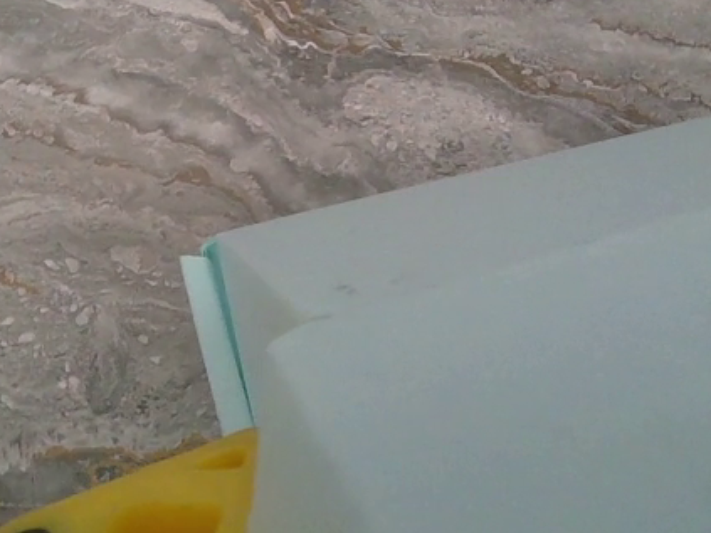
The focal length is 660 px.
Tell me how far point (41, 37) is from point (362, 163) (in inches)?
4.88

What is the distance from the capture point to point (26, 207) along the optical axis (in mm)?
192

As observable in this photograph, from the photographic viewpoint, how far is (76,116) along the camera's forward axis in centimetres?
20.9

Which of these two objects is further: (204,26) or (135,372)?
(204,26)

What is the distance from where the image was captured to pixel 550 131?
23.1 centimetres

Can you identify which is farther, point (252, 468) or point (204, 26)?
point (204, 26)

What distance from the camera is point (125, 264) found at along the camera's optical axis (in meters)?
0.189

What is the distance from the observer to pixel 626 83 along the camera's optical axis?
0.246 metres

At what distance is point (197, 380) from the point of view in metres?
0.177

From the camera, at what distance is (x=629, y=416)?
0.213 ft

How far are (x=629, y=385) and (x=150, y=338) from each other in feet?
0.461

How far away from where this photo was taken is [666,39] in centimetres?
26.0

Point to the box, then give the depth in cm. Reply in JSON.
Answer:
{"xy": [547, 385], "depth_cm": 6.7}

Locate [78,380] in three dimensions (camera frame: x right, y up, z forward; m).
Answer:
(-0.074, -0.031, 0.173)

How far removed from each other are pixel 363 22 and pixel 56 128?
11.8cm

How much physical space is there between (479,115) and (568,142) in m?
0.032

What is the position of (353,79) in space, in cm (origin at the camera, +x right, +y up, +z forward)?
(-0.1, 6.6, 23.1)

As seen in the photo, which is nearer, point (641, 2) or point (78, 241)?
point (78, 241)
